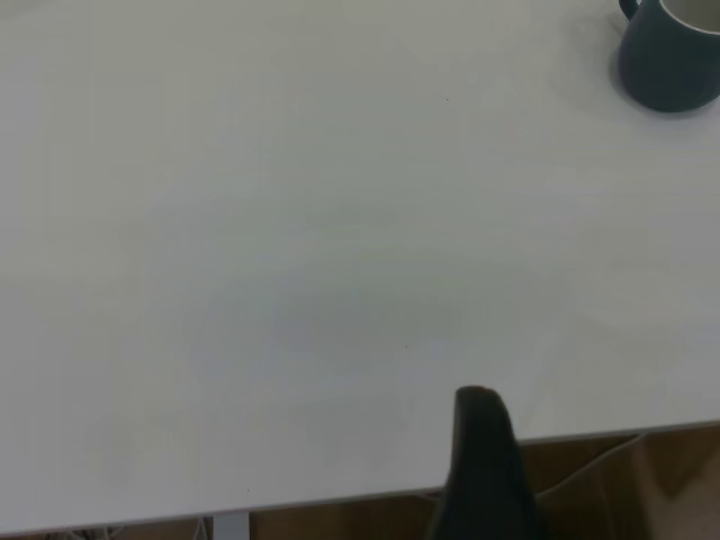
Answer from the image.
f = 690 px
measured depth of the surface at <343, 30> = 61.2 cm
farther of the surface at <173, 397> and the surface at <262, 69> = The surface at <262, 69>
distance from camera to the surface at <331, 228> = 52.4 cm
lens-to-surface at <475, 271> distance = 50.7 cm
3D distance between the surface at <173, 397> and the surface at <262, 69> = 29.2 cm
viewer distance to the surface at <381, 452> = 45.0 cm
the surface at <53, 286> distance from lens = 50.4 cm
